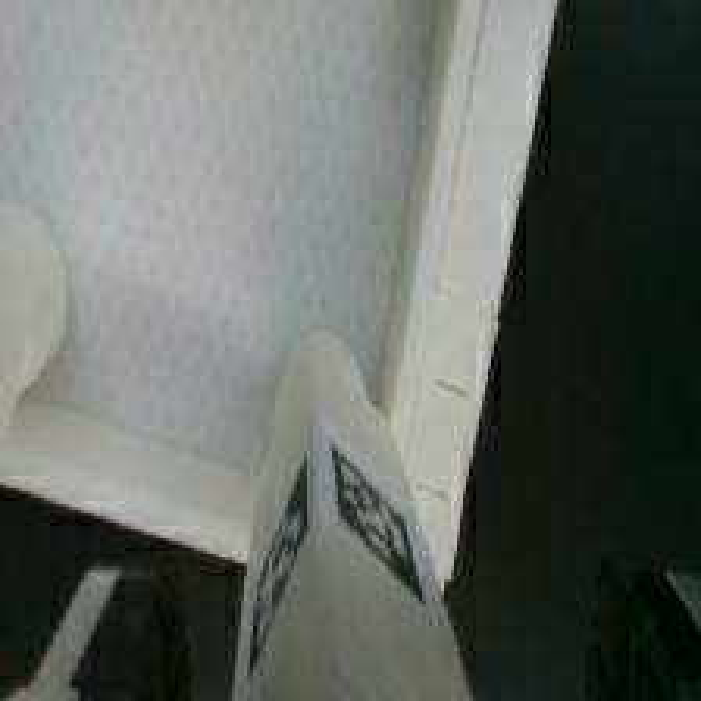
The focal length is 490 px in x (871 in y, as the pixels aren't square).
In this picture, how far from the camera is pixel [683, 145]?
18.2 cm
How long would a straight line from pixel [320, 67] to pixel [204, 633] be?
12.6 cm
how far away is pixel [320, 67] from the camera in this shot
16.3 cm
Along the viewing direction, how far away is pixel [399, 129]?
16.8 cm
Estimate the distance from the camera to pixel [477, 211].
14.9 cm
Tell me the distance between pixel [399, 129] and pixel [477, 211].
3.5 cm
